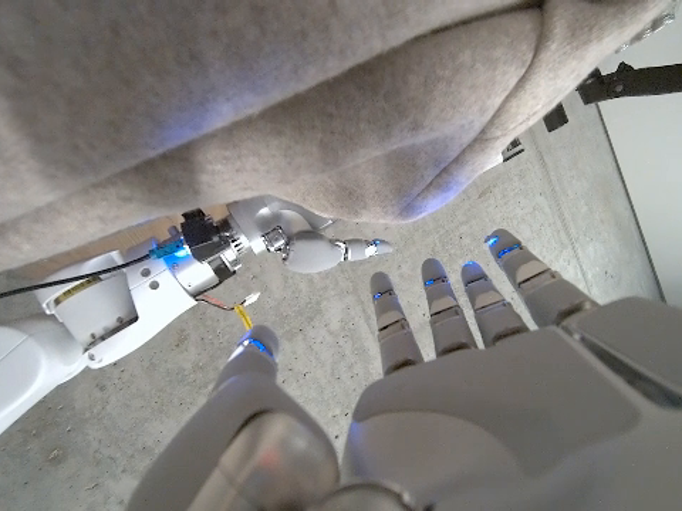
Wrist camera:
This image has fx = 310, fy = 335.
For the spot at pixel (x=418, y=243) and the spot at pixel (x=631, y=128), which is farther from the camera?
The spot at pixel (x=631, y=128).

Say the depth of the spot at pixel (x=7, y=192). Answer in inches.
4.0 inches.

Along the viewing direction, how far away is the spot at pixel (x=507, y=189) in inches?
50.5 inches.

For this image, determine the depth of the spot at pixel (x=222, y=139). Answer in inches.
4.8 inches.

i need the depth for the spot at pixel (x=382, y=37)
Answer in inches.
3.7 inches.

